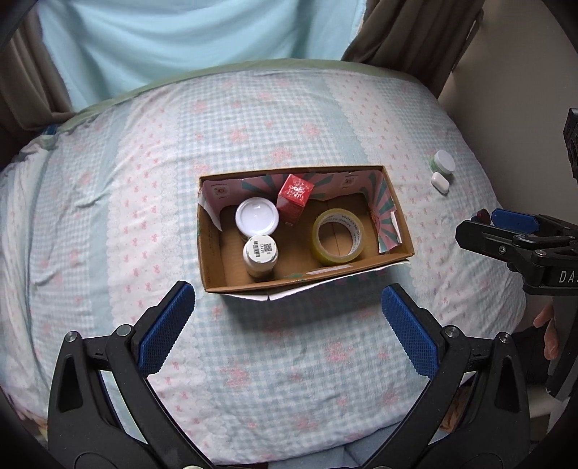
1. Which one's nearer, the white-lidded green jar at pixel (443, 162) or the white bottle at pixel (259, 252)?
white bottle
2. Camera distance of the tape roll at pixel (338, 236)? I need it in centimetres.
40.8
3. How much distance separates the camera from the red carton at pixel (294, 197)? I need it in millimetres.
316
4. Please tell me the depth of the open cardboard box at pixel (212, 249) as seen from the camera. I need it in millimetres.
327
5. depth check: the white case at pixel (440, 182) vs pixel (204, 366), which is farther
white case at pixel (440, 182)
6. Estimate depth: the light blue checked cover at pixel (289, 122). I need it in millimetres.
494
